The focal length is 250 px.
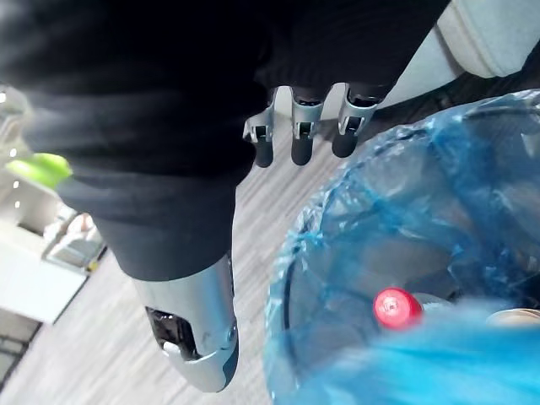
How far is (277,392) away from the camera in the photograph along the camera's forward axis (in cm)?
12.5

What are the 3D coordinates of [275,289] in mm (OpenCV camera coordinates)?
(10, 62, 198)

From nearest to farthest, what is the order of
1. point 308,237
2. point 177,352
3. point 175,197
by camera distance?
point 175,197 → point 177,352 → point 308,237

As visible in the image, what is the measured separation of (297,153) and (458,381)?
0.462 feet

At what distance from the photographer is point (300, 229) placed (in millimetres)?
222

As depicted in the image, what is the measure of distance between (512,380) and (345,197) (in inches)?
6.03

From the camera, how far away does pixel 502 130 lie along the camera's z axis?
153 mm

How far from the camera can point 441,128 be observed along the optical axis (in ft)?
0.571

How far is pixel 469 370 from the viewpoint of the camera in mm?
87

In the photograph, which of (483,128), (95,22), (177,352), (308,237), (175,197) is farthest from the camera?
(308,237)

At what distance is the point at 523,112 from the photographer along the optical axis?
0.141 meters

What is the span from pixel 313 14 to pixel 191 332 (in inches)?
3.38

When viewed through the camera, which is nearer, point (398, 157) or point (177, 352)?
point (177, 352)

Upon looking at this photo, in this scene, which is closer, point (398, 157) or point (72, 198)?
point (72, 198)

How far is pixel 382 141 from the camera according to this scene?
201mm

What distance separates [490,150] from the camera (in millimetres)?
162

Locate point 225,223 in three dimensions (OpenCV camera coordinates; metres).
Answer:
(-0.011, 0.003, 0.071)

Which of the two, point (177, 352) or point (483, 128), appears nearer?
point (177, 352)

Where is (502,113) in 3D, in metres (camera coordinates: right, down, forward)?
(0.142, -0.058, 0.149)

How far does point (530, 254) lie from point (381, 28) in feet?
0.622

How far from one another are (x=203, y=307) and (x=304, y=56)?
73 mm

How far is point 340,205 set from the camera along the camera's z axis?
21.7 centimetres

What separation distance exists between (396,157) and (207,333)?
7.02 inches
